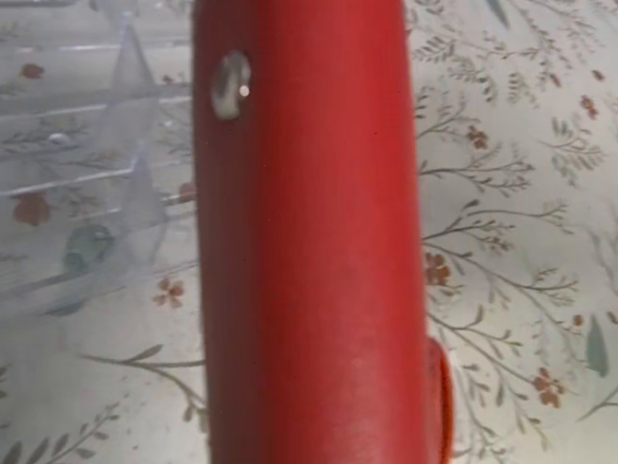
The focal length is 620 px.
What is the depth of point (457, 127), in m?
0.323
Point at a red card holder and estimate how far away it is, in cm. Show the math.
Position in the image: (313, 298)
Edges: (206, 371), (428, 362)
Span in the image = √((428 − 206)² + (371 − 362)²) = 222 px
Actual span ≈ 2.2 cm
Distance from the camera = focal length × actual span ÷ span in the image = 620 × 2.2 ÷ 222 = 6.1 cm
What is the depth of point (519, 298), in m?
0.301
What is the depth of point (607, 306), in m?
0.337
